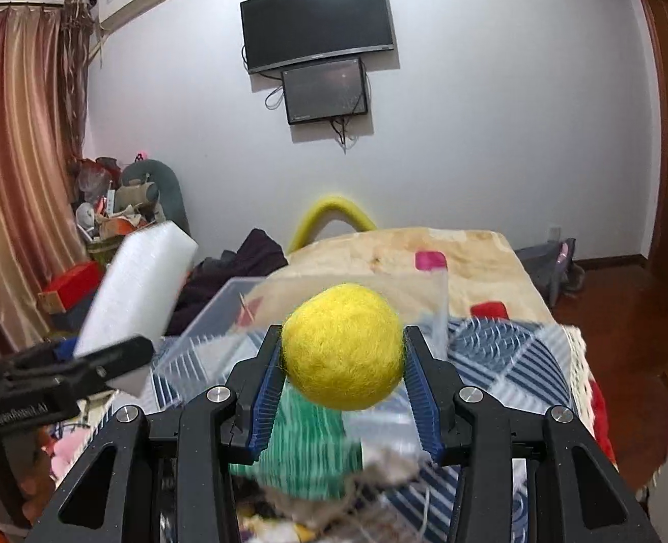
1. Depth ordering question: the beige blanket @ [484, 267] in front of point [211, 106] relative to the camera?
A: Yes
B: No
A: Yes
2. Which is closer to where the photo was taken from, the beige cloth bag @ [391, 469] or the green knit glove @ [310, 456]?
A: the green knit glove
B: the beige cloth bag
A: the green knit glove
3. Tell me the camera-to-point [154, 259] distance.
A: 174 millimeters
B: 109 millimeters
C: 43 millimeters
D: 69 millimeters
A: 174 millimeters
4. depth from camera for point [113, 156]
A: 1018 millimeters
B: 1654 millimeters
B: 1654 millimeters
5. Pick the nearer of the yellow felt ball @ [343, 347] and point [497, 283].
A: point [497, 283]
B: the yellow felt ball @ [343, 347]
B: the yellow felt ball @ [343, 347]
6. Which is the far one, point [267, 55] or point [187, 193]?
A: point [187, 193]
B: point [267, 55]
A: point [187, 193]
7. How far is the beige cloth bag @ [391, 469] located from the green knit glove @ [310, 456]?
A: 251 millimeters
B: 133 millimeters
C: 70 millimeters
C: 70 millimeters
